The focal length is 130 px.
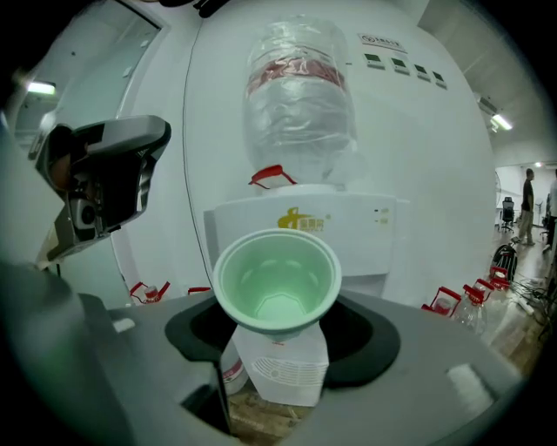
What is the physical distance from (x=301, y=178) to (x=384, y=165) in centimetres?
37.1

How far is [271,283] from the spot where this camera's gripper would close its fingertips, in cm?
0.3

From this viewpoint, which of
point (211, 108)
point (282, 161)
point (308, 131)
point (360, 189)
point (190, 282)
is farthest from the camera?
point (190, 282)

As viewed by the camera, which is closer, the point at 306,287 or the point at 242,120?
the point at 306,287

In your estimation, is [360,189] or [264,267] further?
[360,189]

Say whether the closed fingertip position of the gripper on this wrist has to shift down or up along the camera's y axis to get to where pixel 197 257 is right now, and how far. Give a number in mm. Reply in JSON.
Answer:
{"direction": "down", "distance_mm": 124}

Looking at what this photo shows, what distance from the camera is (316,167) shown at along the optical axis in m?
0.208

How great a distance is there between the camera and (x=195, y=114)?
1.545ft

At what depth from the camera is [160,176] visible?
57.4 centimetres

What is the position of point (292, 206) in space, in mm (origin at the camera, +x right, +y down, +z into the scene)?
(17, -19, 157)

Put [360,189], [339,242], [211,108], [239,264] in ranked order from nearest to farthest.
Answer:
[239,264] < [339,242] < [360,189] < [211,108]

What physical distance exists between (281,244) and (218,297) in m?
0.059

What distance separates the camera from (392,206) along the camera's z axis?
0.429ft

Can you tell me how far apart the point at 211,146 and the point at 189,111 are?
0.302 m

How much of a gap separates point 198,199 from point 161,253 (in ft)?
1.511

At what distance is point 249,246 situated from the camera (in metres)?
0.101

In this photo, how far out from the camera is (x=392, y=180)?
1.187 ft

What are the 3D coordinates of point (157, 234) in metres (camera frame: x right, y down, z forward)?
(-0.716, 0.075, 0.616)

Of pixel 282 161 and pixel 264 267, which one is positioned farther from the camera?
pixel 282 161

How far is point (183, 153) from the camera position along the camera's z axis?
1.695 ft

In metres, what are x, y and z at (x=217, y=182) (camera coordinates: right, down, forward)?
(-0.252, -0.163, 0.499)

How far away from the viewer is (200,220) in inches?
21.61

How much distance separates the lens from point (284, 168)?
0.731ft

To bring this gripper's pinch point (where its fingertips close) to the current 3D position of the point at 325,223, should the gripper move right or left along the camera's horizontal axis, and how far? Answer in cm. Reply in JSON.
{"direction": "right", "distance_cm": 6.3}

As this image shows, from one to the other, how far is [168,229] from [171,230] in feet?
0.122

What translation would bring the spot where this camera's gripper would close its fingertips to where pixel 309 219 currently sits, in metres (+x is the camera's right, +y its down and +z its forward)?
(0.044, -0.057, 0.048)

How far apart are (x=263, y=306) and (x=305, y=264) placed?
0.055 m
